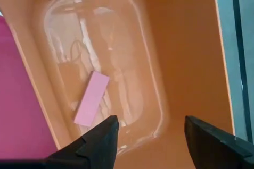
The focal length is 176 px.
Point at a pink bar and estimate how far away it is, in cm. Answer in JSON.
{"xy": [91, 99], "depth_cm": 23.7}
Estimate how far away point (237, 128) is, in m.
1.66
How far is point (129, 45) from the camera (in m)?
0.26
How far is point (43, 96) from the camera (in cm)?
17.1
